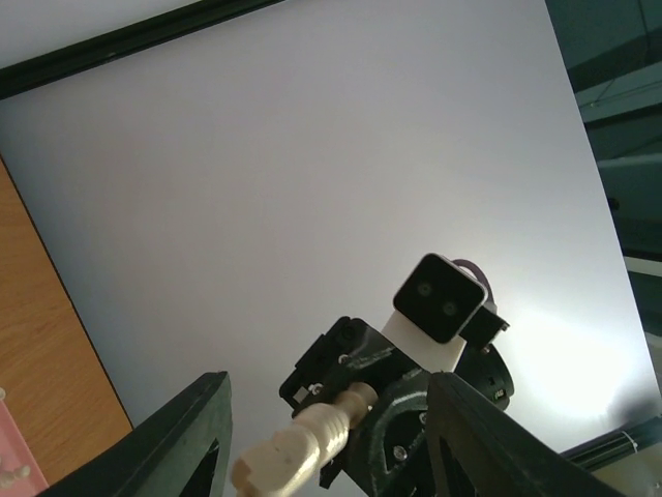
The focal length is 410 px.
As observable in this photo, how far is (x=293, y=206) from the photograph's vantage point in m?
0.727

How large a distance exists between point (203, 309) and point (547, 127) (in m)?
0.722

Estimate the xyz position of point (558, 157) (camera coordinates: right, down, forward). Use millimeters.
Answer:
(438, -176, 761)

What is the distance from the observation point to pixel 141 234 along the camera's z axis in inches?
27.83

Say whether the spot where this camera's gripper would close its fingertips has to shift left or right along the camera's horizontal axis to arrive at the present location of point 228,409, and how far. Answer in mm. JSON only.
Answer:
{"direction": "left", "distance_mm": 23}

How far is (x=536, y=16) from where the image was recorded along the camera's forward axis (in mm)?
731

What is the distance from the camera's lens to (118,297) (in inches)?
28.02

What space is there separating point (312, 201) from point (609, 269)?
1.986ft

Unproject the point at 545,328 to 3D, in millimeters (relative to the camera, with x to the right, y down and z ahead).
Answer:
(434, 155, 798)

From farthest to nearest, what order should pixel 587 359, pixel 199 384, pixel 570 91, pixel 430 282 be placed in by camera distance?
pixel 587 359 > pixel 570 91 > pixel 430 282 > pixel 199 384

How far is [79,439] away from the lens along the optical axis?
525mm

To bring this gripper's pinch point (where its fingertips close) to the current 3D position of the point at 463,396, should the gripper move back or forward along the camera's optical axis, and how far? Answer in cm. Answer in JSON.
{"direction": "back", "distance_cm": 1.8}

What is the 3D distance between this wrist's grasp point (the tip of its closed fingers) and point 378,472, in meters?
0.116

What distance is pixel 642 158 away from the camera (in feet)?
7.775

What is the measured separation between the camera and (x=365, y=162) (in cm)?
73.0

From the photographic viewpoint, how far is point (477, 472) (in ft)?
0.222

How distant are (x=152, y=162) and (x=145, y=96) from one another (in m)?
0.110

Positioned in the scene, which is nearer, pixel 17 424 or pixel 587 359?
pixel 17 424

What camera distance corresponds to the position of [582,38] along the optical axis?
2.414 meters

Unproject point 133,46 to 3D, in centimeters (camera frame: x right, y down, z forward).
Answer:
(-31.7, -33.5, 65.6)

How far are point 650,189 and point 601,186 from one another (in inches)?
85.48

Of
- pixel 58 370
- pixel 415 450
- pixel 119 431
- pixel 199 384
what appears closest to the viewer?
pixel 199 384

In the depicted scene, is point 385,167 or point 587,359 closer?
point 385,167

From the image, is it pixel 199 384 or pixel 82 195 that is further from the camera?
pixel 82 195

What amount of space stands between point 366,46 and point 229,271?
18.46 inches

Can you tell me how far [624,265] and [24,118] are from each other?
1.137 meters

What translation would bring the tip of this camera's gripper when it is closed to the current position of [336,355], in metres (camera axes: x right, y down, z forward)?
(0.005, 0.030, 0.152)
